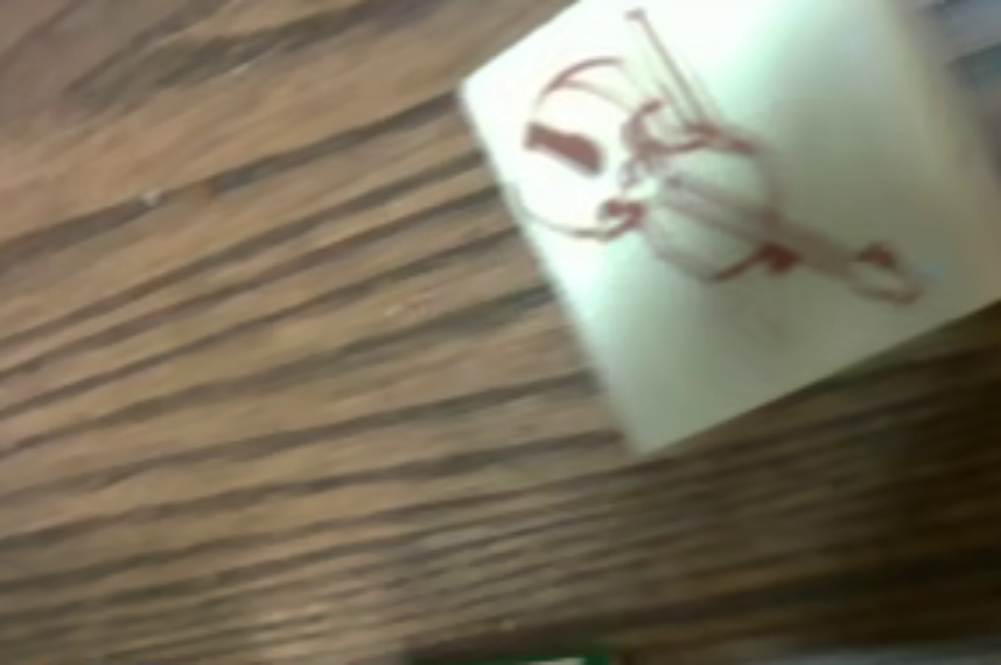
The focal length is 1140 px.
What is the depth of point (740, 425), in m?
0.111
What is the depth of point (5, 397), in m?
0.147
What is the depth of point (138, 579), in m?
0.146
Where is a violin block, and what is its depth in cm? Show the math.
Position in the image: (729, 134)
Endpoints: (542, 262), (944, 57)
Apparent size = √((944 - 542)² + (262 - 57)²) = 451 px
Real size ≈ 3.0 cm
Depth = focal length · real size / apparent size = 1140 · 3.0 / 451 = 7.6 cm
